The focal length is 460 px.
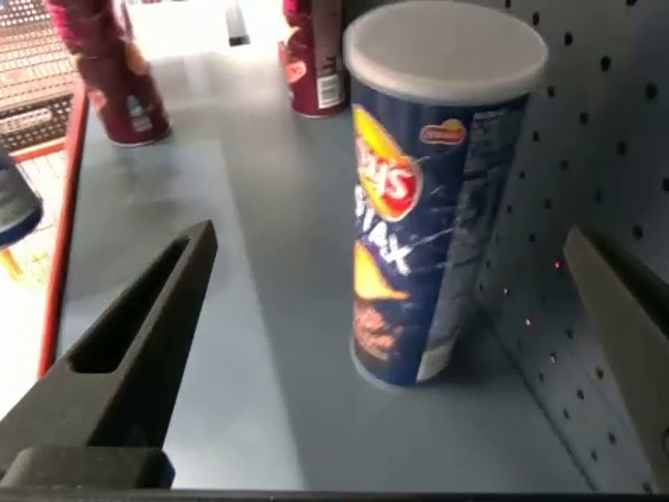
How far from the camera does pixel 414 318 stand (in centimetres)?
23.4

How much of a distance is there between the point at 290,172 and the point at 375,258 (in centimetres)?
26.4

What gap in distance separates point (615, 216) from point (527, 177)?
0.06m

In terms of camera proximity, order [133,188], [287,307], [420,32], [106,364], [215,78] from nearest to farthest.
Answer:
1. [106,364]
2. [420,32]
3. [287,307]
4. [133,188]
5. [215,78]

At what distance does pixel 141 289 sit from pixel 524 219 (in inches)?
9.06

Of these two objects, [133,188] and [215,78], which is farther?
[215,78]

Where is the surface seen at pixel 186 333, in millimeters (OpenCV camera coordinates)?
(-32, 18, 101)

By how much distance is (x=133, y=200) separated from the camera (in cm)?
43.8

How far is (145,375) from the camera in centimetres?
8.3

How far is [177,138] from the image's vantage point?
0.51 meters

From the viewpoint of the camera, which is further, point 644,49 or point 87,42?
point 87,42

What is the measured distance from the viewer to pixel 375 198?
19.3 cm

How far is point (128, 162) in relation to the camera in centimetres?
48.1

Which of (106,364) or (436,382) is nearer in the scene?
(106,364)

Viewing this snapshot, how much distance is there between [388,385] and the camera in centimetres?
30.3

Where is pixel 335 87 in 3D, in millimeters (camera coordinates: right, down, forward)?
(1, -178, 493)

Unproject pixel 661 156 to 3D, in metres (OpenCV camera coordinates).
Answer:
(0.131, -0.038, 0.174)

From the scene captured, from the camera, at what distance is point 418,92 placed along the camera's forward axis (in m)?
0.15

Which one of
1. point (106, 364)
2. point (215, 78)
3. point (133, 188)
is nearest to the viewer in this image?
point (106, 364)

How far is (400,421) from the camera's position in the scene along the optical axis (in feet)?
0.94

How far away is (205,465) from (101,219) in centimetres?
25.1

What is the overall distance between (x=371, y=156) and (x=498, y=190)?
0.05 metres

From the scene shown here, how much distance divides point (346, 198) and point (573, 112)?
0.802 ft
